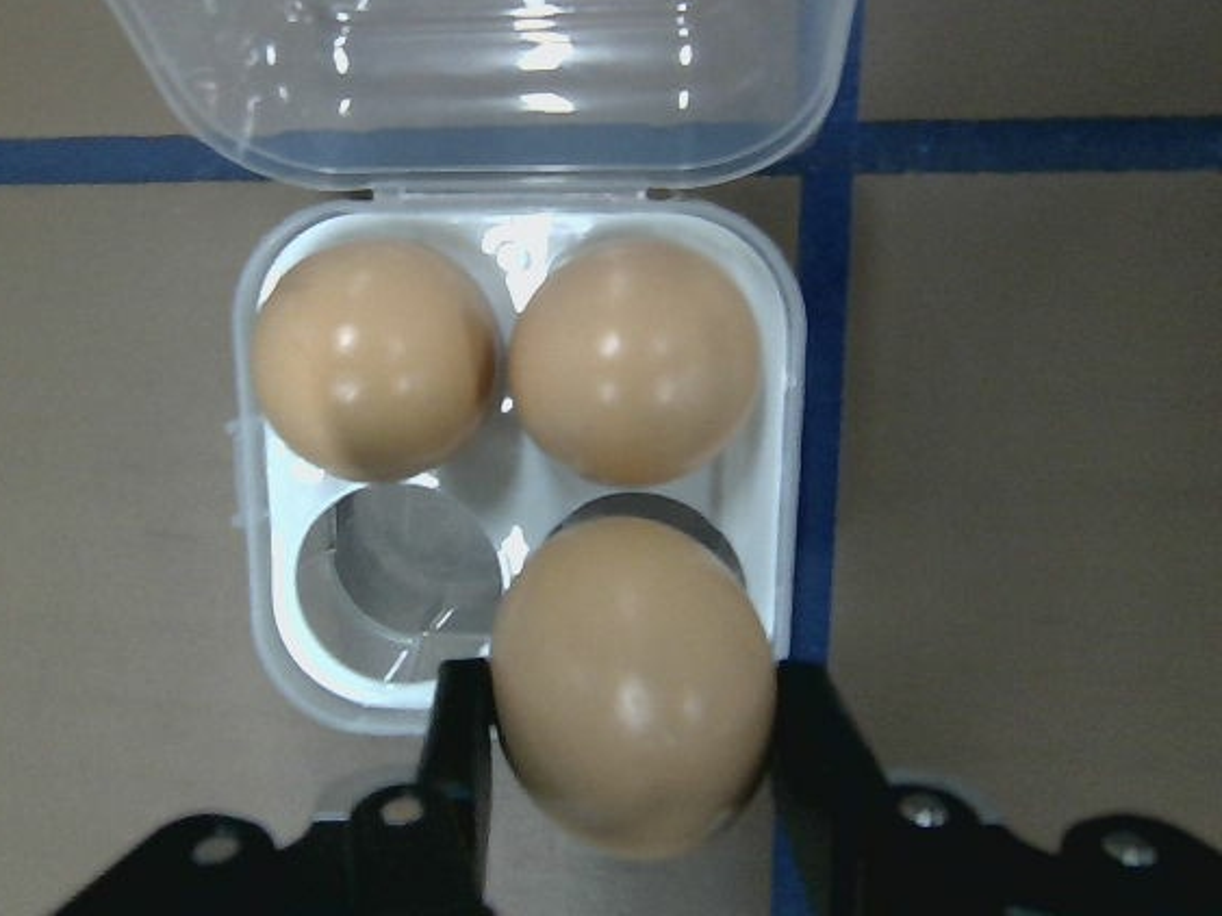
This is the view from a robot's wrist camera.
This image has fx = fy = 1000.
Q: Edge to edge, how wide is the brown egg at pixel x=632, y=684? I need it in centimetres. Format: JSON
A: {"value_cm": 4.0}
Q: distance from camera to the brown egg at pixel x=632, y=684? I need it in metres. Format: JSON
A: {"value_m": 0.132}
